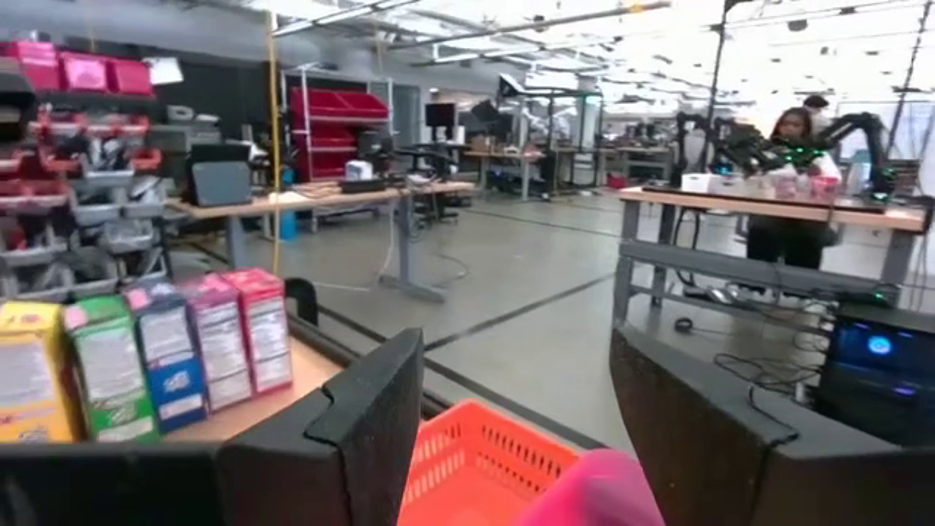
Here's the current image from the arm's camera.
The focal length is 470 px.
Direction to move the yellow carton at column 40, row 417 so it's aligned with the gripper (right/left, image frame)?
right

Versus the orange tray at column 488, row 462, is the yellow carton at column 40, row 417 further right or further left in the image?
left

